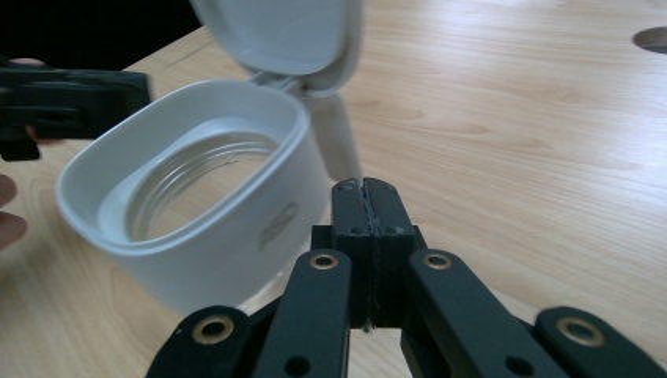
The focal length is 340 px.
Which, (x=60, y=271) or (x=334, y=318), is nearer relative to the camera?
(x=334, y=318)

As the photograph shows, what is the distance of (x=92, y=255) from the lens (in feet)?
0.76

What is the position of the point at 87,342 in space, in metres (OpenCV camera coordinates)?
(-0.134, 0.084, 0.185)

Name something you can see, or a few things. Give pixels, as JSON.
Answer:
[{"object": "white hinge strap", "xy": [339, 142]}]

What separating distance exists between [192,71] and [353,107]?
0.24 metres

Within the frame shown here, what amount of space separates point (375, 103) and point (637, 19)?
9.70 inches

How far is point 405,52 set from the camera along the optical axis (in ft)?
1.12

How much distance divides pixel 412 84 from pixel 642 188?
0.581ft

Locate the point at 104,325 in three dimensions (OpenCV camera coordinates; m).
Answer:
(-0.128, 0.077, 0.190)

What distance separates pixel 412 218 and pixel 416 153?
57mm

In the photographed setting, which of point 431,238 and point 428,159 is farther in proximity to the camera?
point 428,159

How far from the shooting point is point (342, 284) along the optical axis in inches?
2.57

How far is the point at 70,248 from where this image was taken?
239 millimetres

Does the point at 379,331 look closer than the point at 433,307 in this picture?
No

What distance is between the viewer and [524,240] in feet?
0.58

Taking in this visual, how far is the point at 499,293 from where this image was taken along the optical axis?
6.33 inches

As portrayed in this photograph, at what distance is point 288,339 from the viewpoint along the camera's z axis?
0.05 meters

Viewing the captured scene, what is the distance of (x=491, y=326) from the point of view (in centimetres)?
5.3
